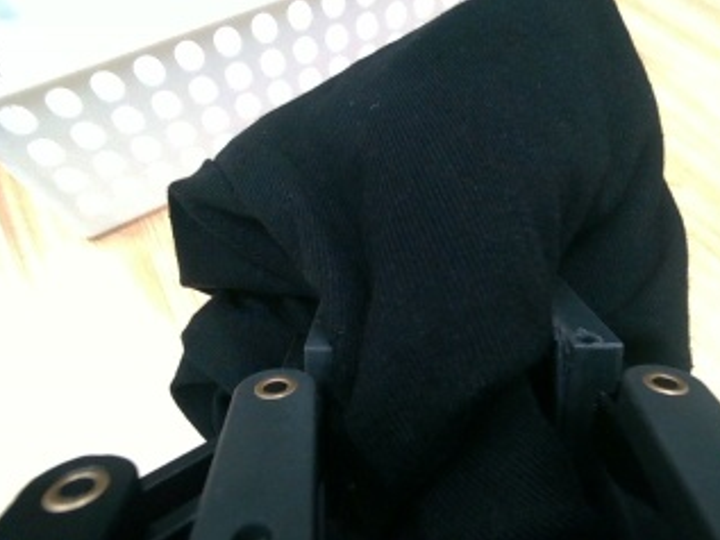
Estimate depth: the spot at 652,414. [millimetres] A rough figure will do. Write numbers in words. Fifty-nine millimetres.
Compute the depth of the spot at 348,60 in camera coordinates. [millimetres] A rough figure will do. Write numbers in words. Two hundred twenty-two millimetres.
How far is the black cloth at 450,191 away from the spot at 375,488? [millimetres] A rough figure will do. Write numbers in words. Forty-four millimetres.
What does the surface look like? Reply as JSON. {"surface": "light wood-look"}
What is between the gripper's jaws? A piece of dark fabric is between the gripper's jaws.
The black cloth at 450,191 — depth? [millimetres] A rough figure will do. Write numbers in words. Seventy-four millimetres.
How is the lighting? The lighting is bright, with the left side of the photo washed out.
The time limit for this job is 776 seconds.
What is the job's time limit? The time limit is 776 seconds.
